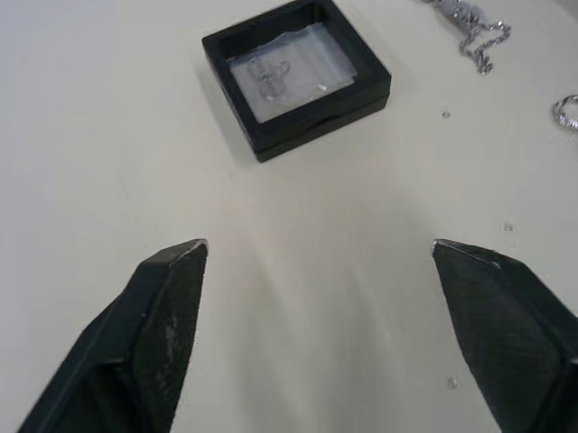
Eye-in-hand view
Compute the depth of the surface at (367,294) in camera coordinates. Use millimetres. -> 135 mm or so.
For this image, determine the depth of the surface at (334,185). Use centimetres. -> 15.6 cm from the camera.
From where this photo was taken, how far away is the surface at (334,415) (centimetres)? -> Close to 12.1 cm.
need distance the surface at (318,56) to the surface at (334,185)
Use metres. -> It's about 0.076 m.
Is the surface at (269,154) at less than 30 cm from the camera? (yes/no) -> Yes
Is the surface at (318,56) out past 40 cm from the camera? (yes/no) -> No
